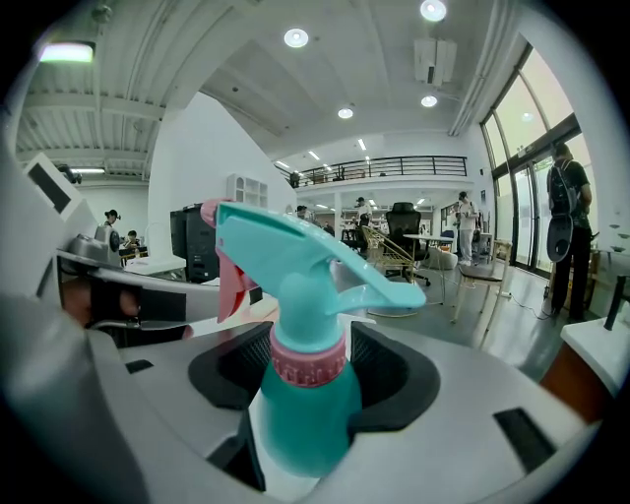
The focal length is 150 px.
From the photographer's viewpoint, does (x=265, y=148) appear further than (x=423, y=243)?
Yes

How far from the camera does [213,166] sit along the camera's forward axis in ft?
7.264

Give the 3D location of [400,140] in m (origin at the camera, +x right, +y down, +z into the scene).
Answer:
(3.276, -4.148, 4.439)

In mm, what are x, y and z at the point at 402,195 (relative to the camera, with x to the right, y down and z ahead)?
(3444, -2103, 5136)

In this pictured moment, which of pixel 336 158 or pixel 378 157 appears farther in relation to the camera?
pixel 336 158

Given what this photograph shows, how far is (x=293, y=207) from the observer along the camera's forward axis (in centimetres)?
477.3

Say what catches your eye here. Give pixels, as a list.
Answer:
- teal spray bottle (300, 395)

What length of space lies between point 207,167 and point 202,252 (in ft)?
5.841

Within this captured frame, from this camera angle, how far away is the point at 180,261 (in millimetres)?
920

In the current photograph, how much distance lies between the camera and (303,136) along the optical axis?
18.282ft

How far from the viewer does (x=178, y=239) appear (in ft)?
4.977

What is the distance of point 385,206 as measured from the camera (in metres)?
6.130

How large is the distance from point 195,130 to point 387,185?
5.616 meters

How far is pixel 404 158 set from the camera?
14.938 feet

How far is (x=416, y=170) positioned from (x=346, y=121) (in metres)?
3.244

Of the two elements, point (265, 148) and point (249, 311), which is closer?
point (249, 311)

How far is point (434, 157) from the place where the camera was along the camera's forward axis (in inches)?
156.83

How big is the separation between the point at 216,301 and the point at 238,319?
12.42 inches
